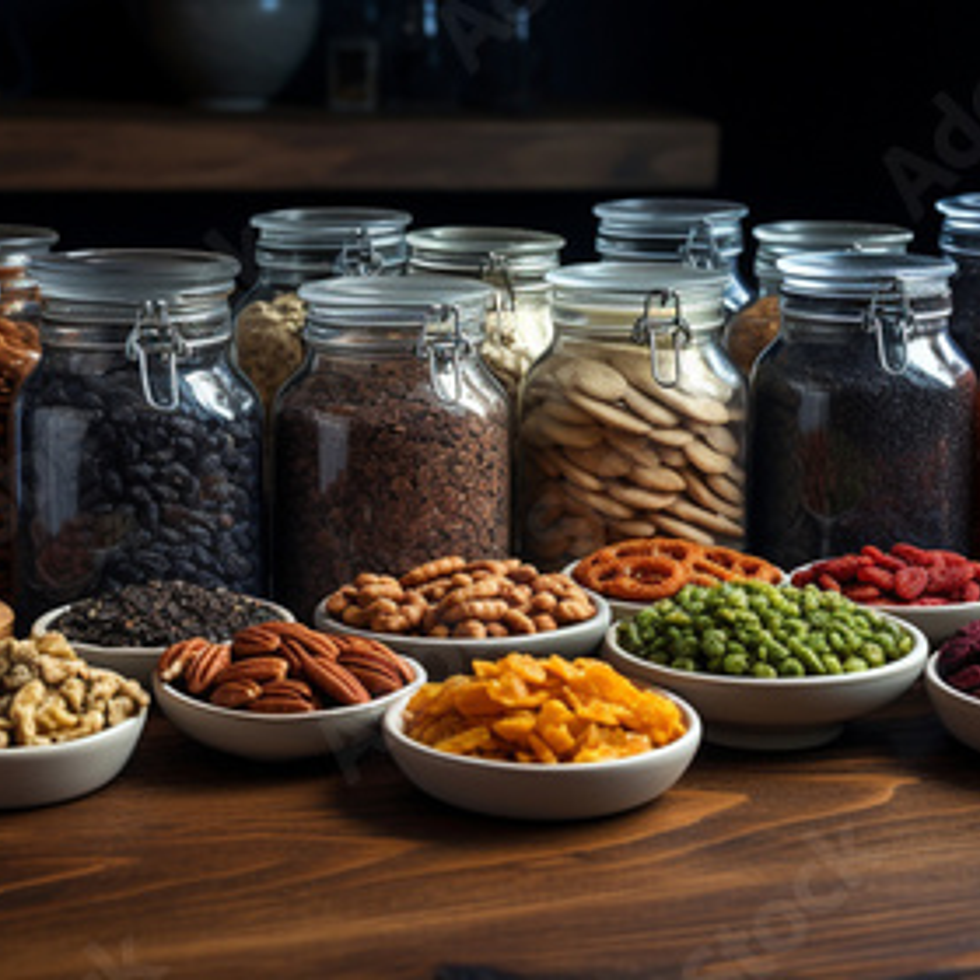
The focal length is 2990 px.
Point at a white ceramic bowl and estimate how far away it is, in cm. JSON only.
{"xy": [778, 698], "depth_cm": 134.2}
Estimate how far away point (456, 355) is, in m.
1.477
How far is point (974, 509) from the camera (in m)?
1.600
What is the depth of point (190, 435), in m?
1.441
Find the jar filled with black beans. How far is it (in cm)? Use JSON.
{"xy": [138, 432], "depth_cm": 143.4}
